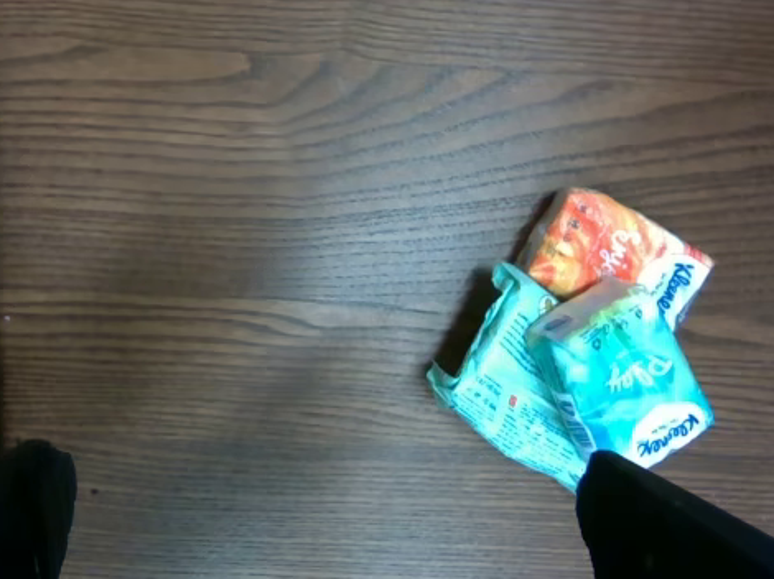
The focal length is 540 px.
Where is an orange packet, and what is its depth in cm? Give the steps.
Position in the image: (595, 240)
Endpoints: (539, 222), (689, 305)
Size in pixels = √((689 − 539)² + (305 − 222)²) = 171 px
Physical size ≈ 8.0 cm
Distance from the camera = focal length × physical size / size in pixels = 540 × 8.0 / 171 = 25.3 cm
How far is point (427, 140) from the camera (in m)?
0.27
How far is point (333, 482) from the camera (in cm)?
26.9
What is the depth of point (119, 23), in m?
0.26
